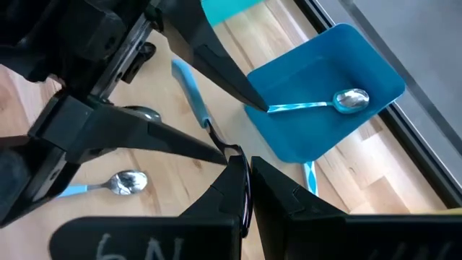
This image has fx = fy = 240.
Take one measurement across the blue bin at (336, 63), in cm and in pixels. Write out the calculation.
True size ≈ 18.9 cm
Opposite edges: (260, 132), (373, 49)
Size in pixels = √((373 - 260)² + (132 - 49)²) = 140 px
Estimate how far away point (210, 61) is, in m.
0.122
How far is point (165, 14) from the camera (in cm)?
10.7
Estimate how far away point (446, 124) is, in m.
1.362
